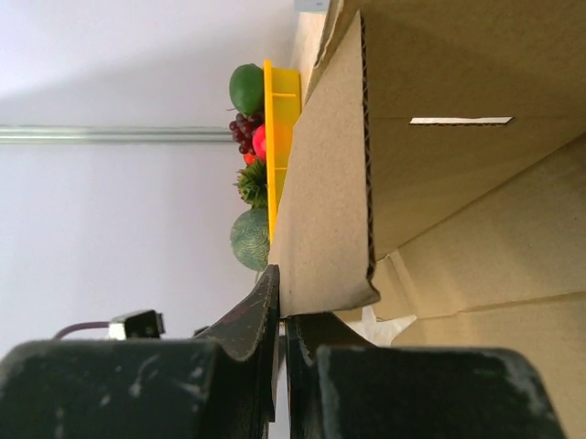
The nearer to the camera, of the spot at pixel x=222, y=151 and the spot at pixel x=126, y=272, is the spot at pixel x=126, y=272.
Along the camera's viewing axis, the spot at pixel x=210, y=301 is 30.8 inches out.
Measured from the camera, the closer of the spot at pixel x=452, y=337 and the spot at pixel x=11, y=149 is the spot at pixel x=452, y=337.
Ranking the spot at pixel x=105, y=39 and the spot at pixel x=559, y=129 by depth, the farther comes out as the spot at pixel x=105, y=39.
Straight-line distance, the spot at pixel x=210, y=301 to the spot at pixel x=452, y=337: 25.6 inches.
